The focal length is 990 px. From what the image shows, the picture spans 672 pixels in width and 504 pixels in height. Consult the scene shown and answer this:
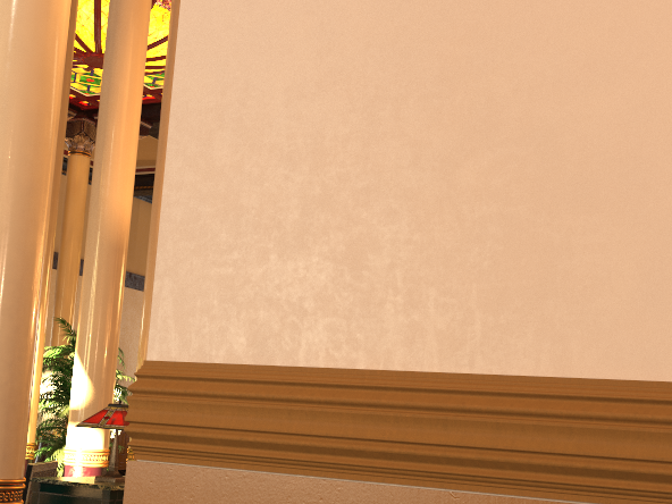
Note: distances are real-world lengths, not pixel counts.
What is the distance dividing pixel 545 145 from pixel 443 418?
49cm

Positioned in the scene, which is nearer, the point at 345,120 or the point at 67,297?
the point at 345,120

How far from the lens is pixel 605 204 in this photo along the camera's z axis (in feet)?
5.37

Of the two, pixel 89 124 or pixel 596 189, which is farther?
pixel 89 124

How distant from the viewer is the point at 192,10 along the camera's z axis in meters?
2.12

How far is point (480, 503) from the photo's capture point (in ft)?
5.28

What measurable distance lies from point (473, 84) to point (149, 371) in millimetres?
831

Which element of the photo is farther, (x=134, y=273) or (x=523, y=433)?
(x=134, y=273)

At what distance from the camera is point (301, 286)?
6.13ft

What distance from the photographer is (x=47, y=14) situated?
440 cm

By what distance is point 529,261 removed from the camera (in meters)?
1.67

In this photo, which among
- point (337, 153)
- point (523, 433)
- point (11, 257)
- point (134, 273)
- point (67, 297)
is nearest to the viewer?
point (523, 433)

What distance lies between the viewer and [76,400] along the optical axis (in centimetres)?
818

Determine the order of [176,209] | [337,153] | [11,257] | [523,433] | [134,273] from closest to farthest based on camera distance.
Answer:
1. [523,433]
2. [337,153]
3. [176,209]
4. [11,257]
5. [134,273]

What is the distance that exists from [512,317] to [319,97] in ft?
1.92

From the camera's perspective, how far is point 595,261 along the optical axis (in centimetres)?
162

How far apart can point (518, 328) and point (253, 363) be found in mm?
523

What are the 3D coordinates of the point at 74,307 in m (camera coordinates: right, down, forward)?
(-4.18, 0.91, 16.03)

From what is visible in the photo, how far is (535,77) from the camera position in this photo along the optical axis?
1739mm

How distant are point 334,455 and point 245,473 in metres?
0.19

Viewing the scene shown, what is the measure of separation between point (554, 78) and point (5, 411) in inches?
122

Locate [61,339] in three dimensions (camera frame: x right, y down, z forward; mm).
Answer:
(-4335, 1418, 15808)

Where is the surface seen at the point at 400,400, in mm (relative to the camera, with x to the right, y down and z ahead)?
(117, 259, 1706)
